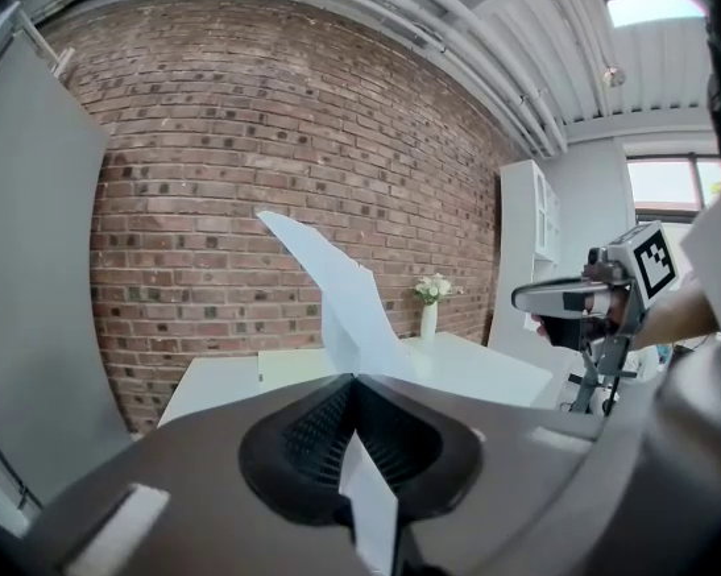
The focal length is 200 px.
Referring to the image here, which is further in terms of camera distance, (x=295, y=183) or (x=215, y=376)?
(x=295, y=183)

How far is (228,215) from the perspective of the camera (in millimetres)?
571

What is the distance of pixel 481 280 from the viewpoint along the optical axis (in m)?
1.311

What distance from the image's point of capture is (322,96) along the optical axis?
63.0 centimetres

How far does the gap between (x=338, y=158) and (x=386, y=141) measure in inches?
11.36

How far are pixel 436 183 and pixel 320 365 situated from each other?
106.9cm

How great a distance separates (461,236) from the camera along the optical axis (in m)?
1.135

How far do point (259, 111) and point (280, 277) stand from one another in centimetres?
64.4

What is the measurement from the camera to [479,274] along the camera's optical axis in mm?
1284

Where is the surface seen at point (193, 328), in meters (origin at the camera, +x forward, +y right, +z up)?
(0.562, -0.577, -0.146)

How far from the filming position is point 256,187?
1.960 feet

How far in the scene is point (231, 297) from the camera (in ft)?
2.016

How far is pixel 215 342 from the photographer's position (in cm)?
60.4

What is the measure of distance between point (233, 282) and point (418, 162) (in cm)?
101.6

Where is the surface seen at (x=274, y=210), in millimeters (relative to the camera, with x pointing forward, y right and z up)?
(641, -303, 274)

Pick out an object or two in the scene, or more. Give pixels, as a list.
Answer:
- paper [342,302]

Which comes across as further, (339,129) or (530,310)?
(339,129)

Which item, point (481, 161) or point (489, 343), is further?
point (489, 343)
